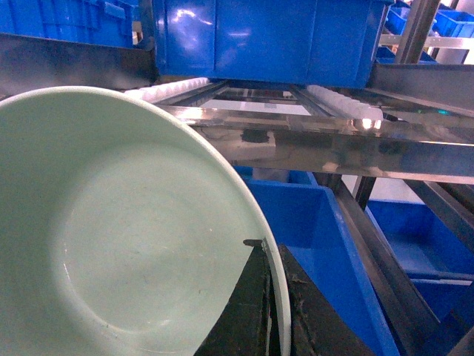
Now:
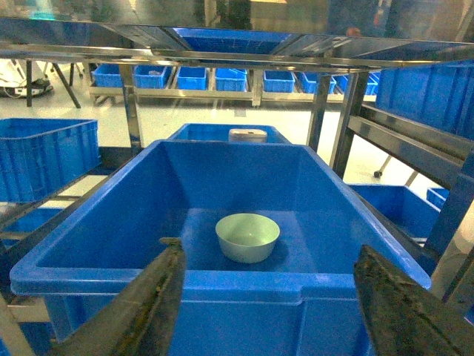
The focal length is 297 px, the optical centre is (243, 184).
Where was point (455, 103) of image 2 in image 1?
out of view
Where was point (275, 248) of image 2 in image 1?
hidden
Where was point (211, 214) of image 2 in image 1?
hidden
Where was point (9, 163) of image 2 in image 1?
hidden
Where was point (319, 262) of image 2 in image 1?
hidden
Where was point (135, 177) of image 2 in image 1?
hidden
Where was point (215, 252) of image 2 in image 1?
hidden
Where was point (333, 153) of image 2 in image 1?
[360, 177]
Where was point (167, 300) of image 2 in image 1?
on the gripper
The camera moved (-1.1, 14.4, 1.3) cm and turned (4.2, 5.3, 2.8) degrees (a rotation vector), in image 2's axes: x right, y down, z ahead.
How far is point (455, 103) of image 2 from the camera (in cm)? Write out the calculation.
In image 1: out of view, so can't triangulate
Depth by eye ≈ 71.3 cm
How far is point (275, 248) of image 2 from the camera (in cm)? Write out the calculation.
In image 1: hidden, so can't triangulate
Depth by eye ≈ 58.0 cm
